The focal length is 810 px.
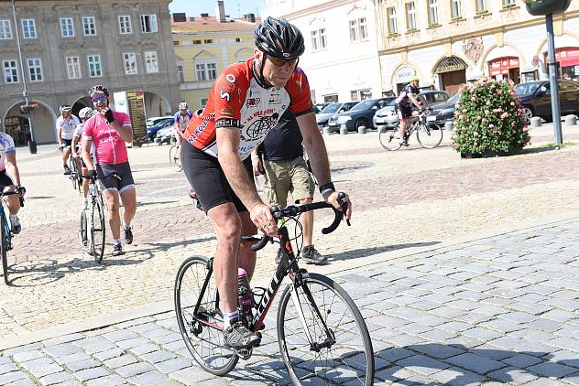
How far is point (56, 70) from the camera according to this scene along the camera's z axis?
63.7 meters

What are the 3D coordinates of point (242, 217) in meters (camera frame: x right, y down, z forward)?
(-0.27, 0.14, 4.57)

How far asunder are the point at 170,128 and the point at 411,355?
4029 centimetres

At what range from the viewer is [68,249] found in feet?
31.9

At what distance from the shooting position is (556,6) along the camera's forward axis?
1703 centimetres

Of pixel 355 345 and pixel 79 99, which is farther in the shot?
pixel 79 99

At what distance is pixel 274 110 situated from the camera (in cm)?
427

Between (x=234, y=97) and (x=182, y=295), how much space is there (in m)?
1.56

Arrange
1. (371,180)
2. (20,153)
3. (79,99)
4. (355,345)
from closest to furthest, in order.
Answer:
(355,345) < (371,180) < (20,153) < (79,99)

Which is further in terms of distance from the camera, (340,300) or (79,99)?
(79,99)

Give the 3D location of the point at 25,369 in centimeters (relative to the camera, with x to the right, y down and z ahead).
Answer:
(-161, 107, 496)

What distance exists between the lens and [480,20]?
143 feet

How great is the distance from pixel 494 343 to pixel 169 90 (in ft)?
213

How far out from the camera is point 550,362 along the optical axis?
4.23m

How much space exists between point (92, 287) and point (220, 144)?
386 centimetres

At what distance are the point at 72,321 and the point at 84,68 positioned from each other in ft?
201

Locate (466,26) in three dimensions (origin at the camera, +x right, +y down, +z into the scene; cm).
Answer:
(975, -919, 4460)

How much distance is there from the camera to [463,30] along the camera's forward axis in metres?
44.9

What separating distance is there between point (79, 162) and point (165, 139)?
2951cm

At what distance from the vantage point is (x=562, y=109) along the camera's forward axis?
91.1 ft

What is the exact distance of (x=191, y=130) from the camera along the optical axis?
4377 millimetres

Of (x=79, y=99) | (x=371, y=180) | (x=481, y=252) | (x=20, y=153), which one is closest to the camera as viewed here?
(x=481, y=252)
